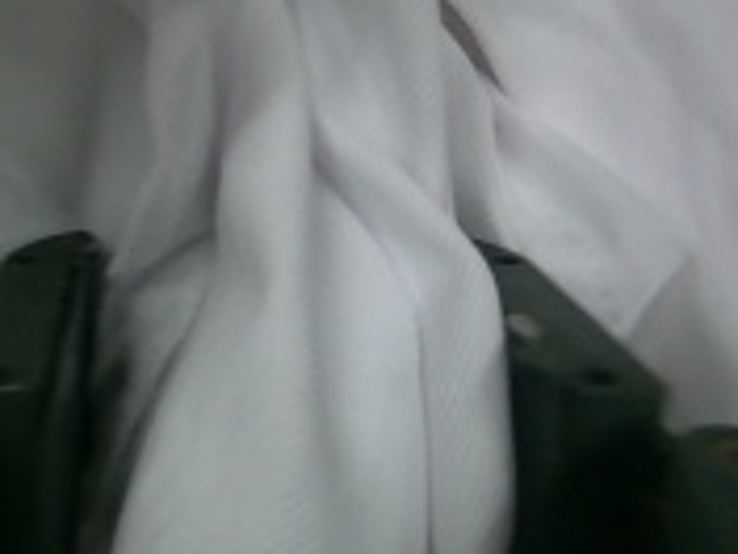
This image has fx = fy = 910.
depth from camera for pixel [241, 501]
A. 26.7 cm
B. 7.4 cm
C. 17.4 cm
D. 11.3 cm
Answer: B
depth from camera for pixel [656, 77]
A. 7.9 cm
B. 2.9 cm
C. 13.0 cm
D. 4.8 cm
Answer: C
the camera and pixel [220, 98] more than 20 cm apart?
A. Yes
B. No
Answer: B
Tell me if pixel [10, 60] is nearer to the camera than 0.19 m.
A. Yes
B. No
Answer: A
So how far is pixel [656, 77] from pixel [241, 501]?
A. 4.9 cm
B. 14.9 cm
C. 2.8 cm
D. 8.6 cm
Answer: D
